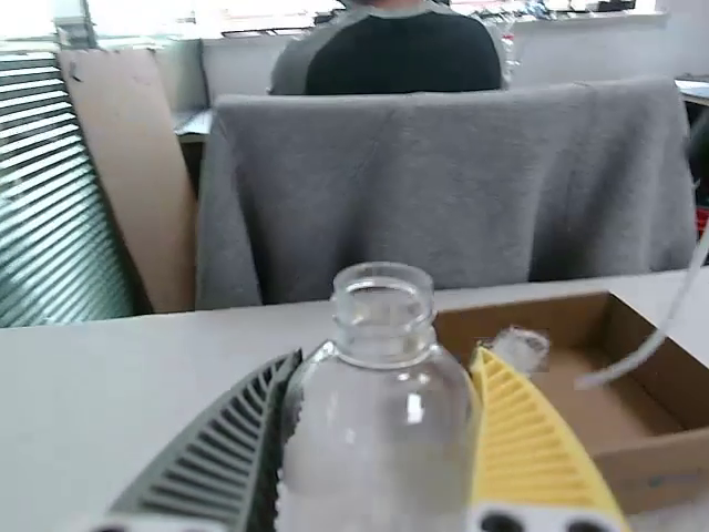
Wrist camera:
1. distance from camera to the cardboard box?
~36.0 centimetres
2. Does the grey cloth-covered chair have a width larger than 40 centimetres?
nope
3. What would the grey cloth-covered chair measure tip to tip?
~49.5 centimetres
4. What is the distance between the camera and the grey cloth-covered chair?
~47.4 centimetres
